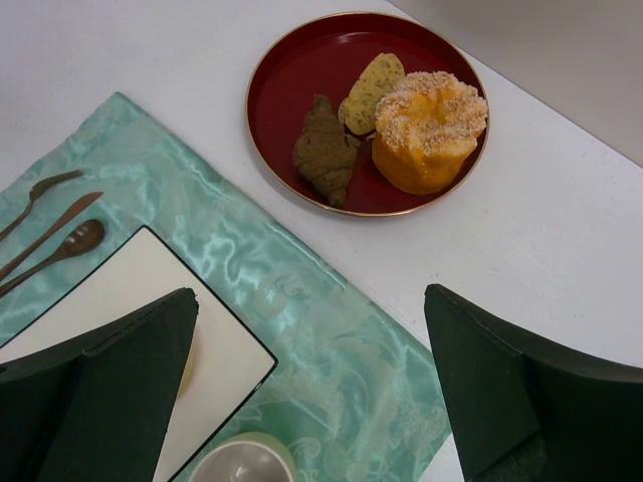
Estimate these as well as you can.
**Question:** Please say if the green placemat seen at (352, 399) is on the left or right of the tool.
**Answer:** right

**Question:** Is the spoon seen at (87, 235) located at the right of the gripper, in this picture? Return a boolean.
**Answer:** false

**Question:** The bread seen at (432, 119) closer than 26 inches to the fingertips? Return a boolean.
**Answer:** true

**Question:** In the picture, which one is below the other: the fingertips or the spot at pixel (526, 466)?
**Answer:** the spot at pixel (526, 466)

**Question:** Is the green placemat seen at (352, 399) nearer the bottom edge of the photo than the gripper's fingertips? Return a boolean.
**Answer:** true

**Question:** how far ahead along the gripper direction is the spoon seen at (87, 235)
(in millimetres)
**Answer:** approx. 207 millimetres

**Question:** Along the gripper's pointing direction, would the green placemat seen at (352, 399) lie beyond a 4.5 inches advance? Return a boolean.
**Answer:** false

